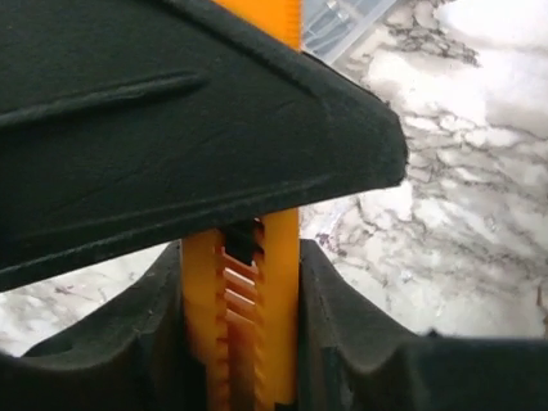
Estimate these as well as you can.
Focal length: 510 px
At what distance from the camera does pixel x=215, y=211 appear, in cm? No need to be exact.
~8 cm
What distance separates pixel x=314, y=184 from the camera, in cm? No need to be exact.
~8 cm
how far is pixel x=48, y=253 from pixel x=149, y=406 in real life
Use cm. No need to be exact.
~3 cm
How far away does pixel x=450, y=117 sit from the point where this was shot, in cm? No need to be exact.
~36 cm
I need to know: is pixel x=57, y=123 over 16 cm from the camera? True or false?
False
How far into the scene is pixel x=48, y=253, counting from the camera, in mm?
~78 mm
